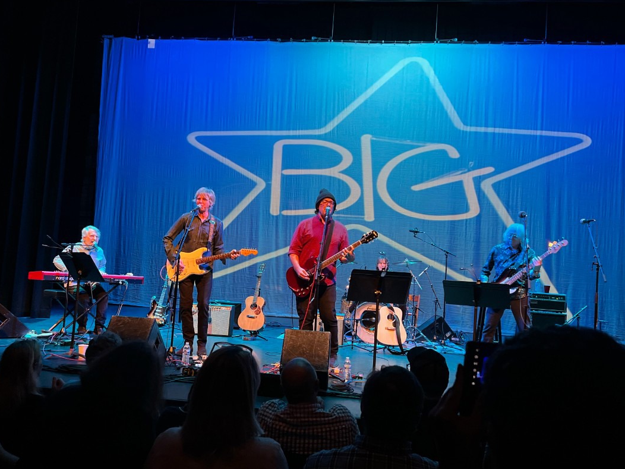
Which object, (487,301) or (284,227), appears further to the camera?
(284,227)

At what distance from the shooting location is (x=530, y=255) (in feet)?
28.7

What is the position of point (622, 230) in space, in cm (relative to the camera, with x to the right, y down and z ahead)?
(594, -7, 1031)

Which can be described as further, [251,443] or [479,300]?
[479,300]

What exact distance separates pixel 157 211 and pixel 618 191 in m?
9.27

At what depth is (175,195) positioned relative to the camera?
11398 millimetres

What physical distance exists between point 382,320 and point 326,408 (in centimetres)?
470

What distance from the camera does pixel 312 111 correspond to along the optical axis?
1133 centimetres

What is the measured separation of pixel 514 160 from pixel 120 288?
339 inches

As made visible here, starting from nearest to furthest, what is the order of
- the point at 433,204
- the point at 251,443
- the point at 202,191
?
the point at 251,443, the point at 202,191, the point at 433,204

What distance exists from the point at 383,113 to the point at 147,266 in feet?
19.4

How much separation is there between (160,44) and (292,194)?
446 cm

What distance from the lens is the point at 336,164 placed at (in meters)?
11.2

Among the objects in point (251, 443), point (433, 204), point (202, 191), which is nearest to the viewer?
point (251, 443)

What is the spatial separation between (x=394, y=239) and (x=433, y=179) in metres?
1.45

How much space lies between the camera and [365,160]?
36.5 ft

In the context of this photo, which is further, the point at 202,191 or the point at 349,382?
the point at 202,191

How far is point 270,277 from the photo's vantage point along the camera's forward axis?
10963 millimetres

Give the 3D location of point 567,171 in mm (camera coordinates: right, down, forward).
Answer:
(4998, -1232, 10556)

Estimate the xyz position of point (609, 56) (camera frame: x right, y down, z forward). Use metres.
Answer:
(5.89, -3.51, 10.73)

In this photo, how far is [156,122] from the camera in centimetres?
1159

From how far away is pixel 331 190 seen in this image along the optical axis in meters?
11.1

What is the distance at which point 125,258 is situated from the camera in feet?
37.2
